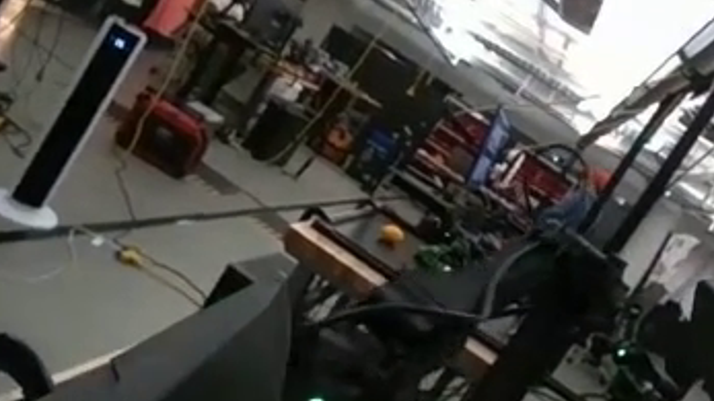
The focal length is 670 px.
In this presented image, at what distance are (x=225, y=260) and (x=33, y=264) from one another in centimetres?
120.0

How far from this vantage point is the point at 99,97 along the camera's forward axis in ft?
9.64

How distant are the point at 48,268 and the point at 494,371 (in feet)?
7.84

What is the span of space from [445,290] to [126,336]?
226.0 cm

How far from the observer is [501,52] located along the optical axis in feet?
17.72

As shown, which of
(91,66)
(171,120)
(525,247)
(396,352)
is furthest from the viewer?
(171,120)

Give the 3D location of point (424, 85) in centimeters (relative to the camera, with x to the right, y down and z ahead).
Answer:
(59.0, -97.6, 561.8)

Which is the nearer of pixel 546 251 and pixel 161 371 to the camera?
pixel 161 371

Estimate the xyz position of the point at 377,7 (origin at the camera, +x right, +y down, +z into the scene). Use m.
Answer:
(0.194, -1.655, 5.716)

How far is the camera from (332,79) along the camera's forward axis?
18.752 feet

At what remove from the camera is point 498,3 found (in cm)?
538.4

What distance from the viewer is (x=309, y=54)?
18.800 feet

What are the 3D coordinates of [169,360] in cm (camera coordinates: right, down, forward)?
(-2.1, 1.8, 8.0)

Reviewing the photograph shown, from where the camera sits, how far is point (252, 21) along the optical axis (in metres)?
5.69

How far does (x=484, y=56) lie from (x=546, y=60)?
0.51 m

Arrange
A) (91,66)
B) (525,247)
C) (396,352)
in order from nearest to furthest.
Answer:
(396,352)
(525,247)
(91,66)

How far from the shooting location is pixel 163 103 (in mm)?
4552

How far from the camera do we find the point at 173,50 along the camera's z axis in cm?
537.6

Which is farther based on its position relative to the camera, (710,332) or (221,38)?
(221,38)

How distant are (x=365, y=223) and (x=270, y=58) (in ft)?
11.89

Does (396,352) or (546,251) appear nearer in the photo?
(396,352)

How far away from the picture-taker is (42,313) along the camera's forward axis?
2.41 m
